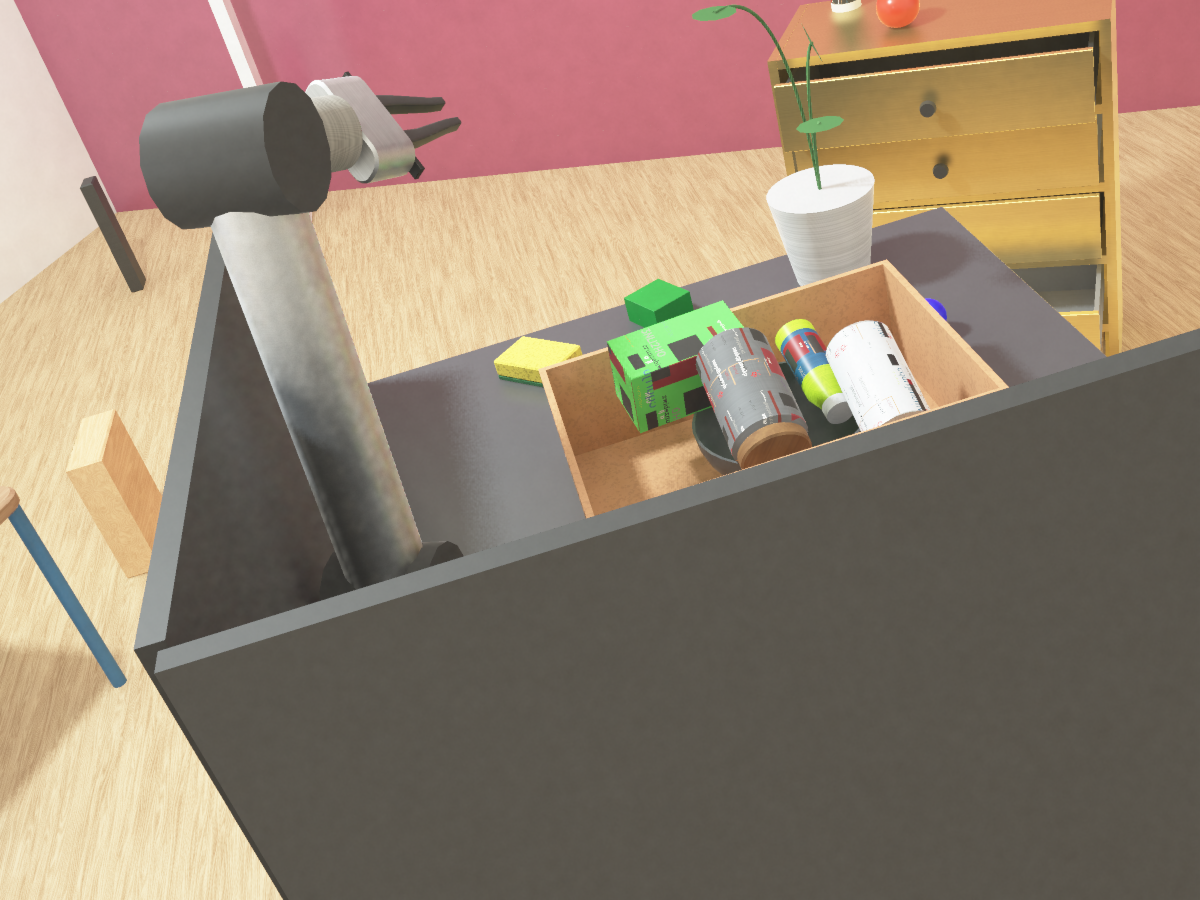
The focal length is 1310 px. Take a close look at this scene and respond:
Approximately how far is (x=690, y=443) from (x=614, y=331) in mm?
307

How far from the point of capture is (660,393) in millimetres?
1324

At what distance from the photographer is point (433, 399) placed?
1.670 m

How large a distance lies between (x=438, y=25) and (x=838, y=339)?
3.043 metres

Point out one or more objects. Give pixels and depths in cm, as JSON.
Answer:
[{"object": "box", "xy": [666, 366], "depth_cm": 130.5}, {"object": "bottle", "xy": [812, 369], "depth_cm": 132.2}]

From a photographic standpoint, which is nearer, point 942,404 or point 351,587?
point 351,587

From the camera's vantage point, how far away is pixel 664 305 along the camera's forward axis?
1.651 metres

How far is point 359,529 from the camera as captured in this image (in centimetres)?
111.1

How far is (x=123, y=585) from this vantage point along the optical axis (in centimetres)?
278.9

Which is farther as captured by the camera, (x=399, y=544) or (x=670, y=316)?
(x=670, y=316)

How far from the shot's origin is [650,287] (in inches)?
66.93

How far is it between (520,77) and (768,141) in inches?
30.88

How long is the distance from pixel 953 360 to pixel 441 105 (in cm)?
59.1

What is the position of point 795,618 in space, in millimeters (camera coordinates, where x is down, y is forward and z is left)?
(107, 828, -124)

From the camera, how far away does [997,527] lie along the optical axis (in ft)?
2.687

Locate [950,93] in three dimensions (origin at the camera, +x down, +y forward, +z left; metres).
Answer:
(-0.592, 2.176, -0.582)

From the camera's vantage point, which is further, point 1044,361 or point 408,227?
point 408,227

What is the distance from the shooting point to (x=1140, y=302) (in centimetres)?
273.6
